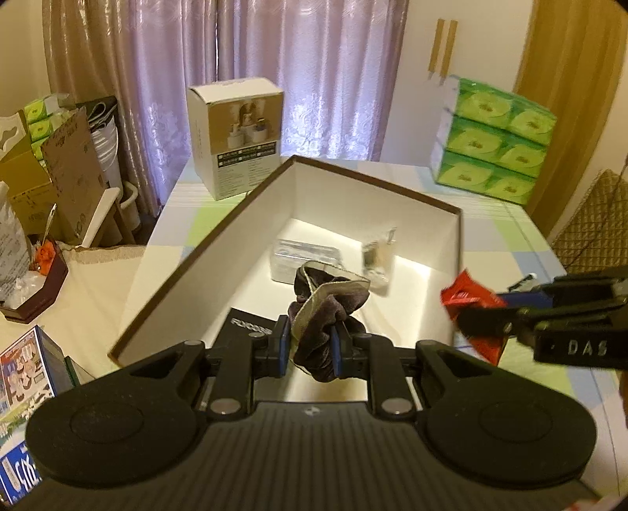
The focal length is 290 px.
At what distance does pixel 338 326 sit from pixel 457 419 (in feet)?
0.261

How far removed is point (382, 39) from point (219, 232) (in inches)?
50.87

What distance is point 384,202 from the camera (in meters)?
0.394

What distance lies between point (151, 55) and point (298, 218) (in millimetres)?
1248

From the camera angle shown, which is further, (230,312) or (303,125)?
(303,125)

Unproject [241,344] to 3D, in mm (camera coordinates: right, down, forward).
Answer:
(-23, 31, 91)

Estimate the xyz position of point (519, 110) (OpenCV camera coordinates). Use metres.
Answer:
(0.449, -0.304, 0.461)

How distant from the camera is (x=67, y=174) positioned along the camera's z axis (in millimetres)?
724

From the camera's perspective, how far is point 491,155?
0.544 metres

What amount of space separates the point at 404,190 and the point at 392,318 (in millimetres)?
170

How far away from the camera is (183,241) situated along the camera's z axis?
16.72 inches

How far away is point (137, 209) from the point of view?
1.468m

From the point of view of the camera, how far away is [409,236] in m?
0.412

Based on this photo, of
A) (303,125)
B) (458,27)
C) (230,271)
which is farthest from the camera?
(303,125)

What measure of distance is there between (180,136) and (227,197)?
1.111 m

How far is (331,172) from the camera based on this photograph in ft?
1.307

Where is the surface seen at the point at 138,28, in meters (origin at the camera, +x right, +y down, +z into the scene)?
(-0.803, -1.023, 0.869)

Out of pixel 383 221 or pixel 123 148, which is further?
pixel 123 148

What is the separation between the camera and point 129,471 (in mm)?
34

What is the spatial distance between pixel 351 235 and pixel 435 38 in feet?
2.903

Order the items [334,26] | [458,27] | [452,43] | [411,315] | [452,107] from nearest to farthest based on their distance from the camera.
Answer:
[411,315] < [452,107] < [458,27] < [452,43] < [334,26]

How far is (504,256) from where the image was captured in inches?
18.58

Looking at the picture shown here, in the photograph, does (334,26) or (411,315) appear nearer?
(411,315)
